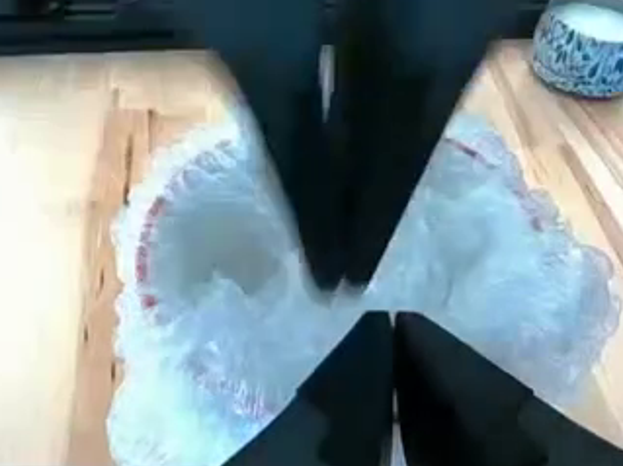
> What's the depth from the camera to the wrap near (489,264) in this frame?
It's about 0.128 m away.
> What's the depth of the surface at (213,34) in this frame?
It's about 0.079 m away.
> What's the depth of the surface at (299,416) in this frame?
It's about 0.068 m away.
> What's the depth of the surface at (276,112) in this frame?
It's about 0.092 m away.
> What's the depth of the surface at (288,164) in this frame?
It's about 0.102 m away.
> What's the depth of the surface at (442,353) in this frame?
It's about 0.086 m away.
